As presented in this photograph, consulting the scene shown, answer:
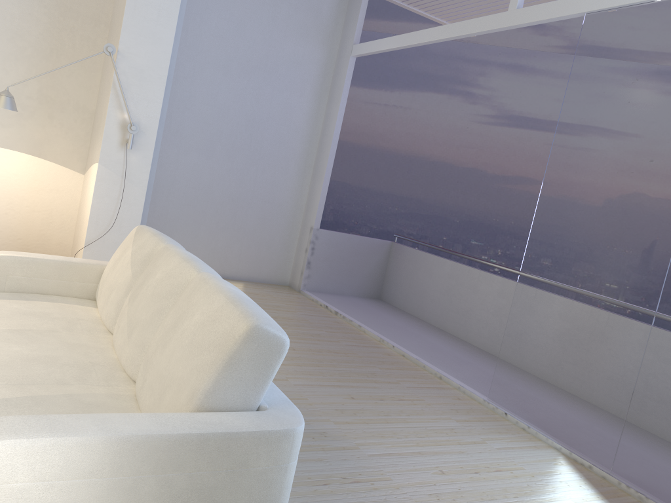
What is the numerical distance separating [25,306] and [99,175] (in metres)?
1.46

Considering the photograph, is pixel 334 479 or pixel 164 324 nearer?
pixel 164 324

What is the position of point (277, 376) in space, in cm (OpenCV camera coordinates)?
(-38, 81, 376)

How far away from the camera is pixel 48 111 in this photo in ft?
14.5

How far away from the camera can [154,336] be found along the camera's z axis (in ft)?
7.07

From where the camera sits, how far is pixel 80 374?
2183mm

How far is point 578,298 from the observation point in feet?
11.8

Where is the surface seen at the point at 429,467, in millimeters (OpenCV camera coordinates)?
(474, 1088, 2929)

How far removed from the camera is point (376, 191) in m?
9.93

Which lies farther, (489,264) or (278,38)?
(278,38)

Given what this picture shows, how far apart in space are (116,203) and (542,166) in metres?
6.87

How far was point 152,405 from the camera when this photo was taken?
1.88 meters

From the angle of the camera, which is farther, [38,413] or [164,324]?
[164,324]

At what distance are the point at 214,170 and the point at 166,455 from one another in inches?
202

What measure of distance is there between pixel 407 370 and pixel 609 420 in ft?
5.22

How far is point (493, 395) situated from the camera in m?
4.08

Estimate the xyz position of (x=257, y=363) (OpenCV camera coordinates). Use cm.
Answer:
(-23, 33, 172)

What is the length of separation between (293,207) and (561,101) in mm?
4767

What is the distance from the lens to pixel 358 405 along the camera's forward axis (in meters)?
3.57

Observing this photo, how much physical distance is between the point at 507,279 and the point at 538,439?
6.99 ft

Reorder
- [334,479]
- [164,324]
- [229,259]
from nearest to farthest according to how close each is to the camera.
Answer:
[164,324]
[334,479]
[229,259]

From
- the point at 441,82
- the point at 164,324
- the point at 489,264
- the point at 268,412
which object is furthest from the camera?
the point at 441,82

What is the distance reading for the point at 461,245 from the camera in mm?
9451
